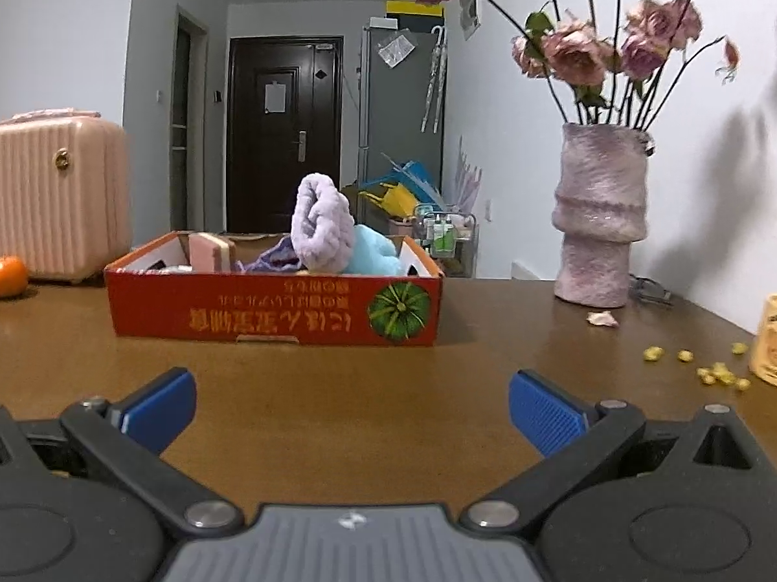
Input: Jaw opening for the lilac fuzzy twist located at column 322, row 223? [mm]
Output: Close to 61 millimetres.
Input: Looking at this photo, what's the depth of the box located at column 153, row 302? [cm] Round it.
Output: The box located at column 153, row 302 sits about 43 centimetres away.
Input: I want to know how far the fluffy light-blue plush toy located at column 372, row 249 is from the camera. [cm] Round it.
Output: 50 centimetres or so.
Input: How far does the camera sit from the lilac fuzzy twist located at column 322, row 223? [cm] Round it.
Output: Maybe 45 centimetres.
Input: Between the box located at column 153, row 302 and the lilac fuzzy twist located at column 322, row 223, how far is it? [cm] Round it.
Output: Close to 18 centimetres.
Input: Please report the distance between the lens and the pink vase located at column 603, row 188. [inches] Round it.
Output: That's 21 inches.
